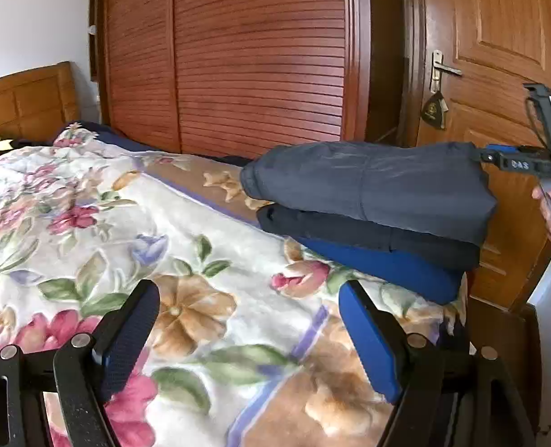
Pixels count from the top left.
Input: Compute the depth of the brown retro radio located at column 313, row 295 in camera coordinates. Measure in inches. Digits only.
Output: No brown retro radio visible.
Input: Which one is closer up, the slatted wooden wardrobe located at column 256, row 37 or pixel column 355, row 41?
Output: pixel column 355, row 41
Input: how far between the floral blanket located at column 75, row 249 and pixel column 285, row 192
Measure in inches. Digits only.
Output: 16.6
Input: What's the length of the vector from pixel column 157, row 432 to pixel column 156, row 280? Measure in inches. Digits only.
Output: 9.6
Input: Which has the larger distance to the camera, pixel column 155, row 69 or pixel column 290, row 313?
Output: pixel column 155, row 69
Input: distance from camera to the folded grey garment located at column 368, row 186? Measure in inches. Digits only.
Output: 13.6
